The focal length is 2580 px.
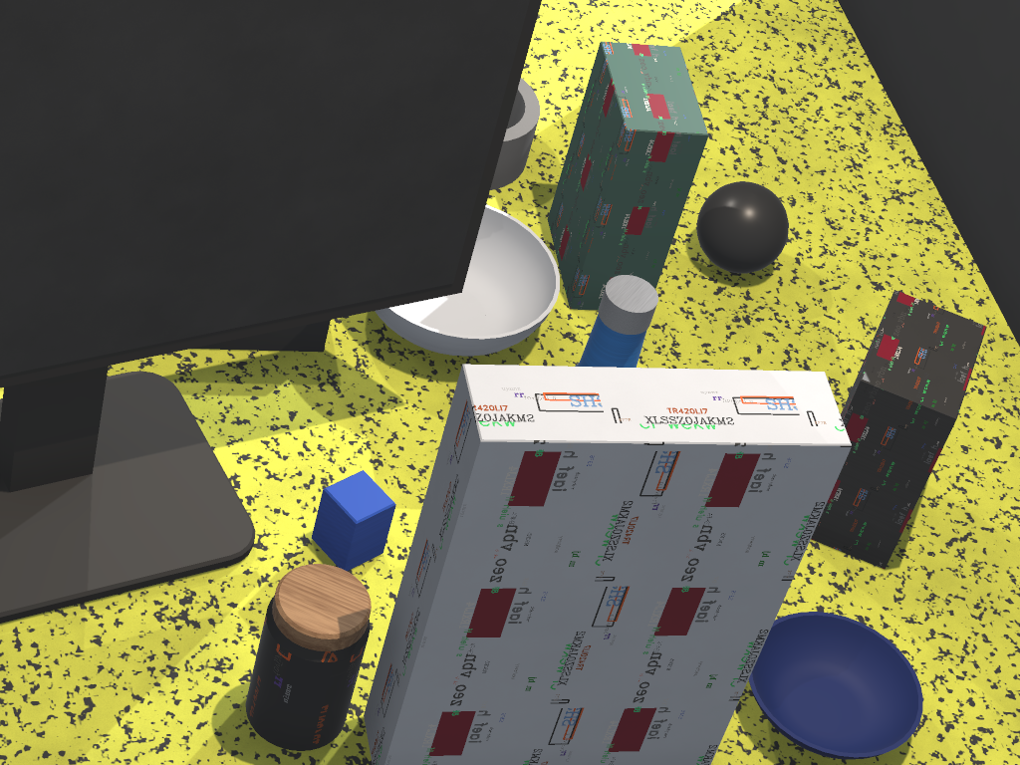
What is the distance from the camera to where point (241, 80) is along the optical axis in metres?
1.431

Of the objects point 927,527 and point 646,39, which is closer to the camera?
point 927,527

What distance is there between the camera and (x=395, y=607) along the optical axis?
4.857ft

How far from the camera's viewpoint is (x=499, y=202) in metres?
1.920

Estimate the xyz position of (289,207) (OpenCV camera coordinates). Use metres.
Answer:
(-0.130, -0.103, 1.526)

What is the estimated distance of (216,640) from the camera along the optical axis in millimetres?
1572

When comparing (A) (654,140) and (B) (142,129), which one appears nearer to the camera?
(B) (142,129)

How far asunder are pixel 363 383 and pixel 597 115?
25.2 centimetres

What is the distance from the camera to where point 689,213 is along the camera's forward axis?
195.8 centimetres

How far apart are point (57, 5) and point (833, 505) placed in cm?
65.2

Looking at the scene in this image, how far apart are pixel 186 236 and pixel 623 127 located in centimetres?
36.9

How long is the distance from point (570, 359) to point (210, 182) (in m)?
0.412

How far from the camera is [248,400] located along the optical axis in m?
1.721

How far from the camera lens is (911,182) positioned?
6.706ft

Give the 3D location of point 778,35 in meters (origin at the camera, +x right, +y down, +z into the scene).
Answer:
(0.223, -0.289, 2.147)

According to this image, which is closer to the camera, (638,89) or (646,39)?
(638,89)

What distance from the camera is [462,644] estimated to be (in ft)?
4.695
